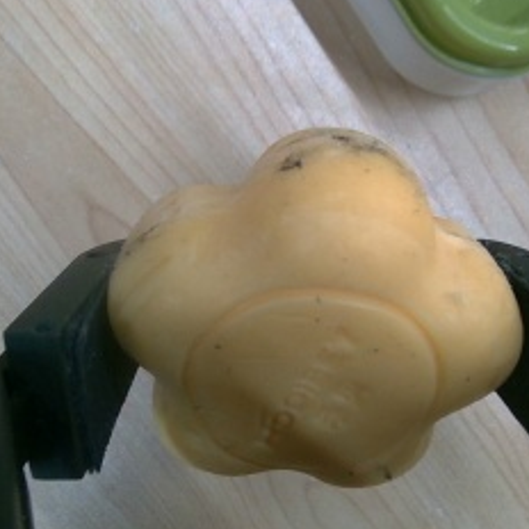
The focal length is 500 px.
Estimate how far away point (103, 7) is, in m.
0.12
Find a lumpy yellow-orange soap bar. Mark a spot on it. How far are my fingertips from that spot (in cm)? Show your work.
Where the fingertips would meet: at (316, 286), depth ≈ 11.2 cm
Lumpy yellow-orange soap bar: at (313, 304), depth ≈ 6.2 cm
Ahead = object depth - fingertip depth = 6.2 - 11.2 = -5.0 cm
Right of the fingertips ≈ -0.4 cm
Down from the fingertips ≈ -0.1 cm
Total distance = √(ahead² + right² + down²) = √((-5.0)² + (-0.4)² + (-0.1)²) = 5.0 cm
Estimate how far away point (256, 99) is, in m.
0.13
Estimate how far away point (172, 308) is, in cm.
6.4
